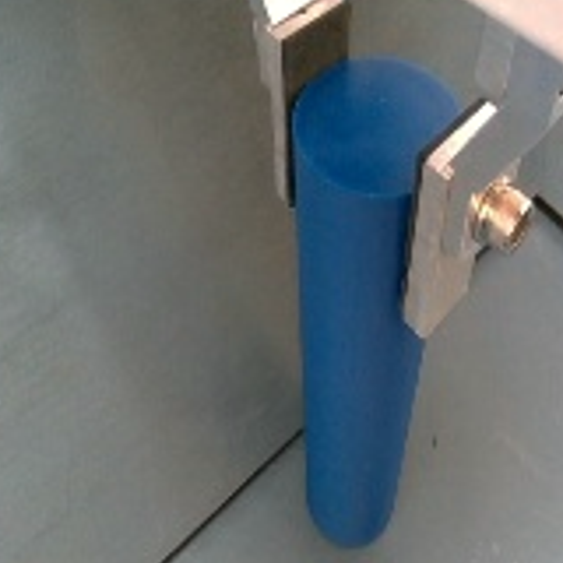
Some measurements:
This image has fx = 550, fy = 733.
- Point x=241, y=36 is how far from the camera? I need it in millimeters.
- About 235 mm from the camera.
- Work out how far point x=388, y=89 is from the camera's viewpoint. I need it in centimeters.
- Close to 14.9 cm.
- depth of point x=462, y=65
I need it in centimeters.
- 28.8 cm or so.
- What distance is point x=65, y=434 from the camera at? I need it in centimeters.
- Point x=65, y=434 sits about 20.8 cm away.
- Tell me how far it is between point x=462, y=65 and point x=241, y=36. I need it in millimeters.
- Best guess: 123 mm.
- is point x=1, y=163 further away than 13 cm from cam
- Yes.
